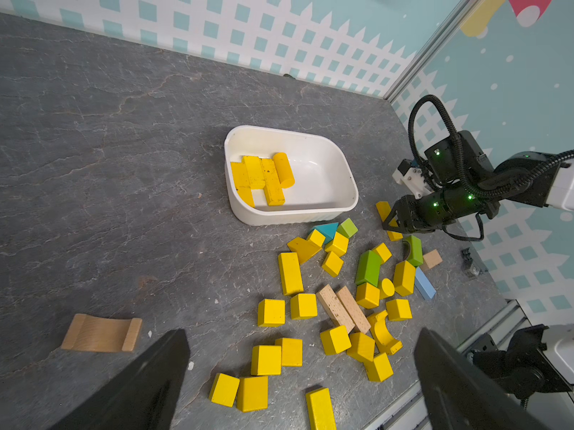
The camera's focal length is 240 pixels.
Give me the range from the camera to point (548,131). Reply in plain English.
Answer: The distance from the camera to point (548,131) is 54.1 centimetres.
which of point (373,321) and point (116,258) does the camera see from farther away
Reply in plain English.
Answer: Measured from the camera, the farther of point (373,321) and point (116,258) is point (373,321).
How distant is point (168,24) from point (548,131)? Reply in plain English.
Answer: Between point (548,131) and point (168,24), the distance is 89.9 centimetres.
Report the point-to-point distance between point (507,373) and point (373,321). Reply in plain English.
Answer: The segment joining point (507,373) and point (373,321) has a length of 25.3 centimetres.
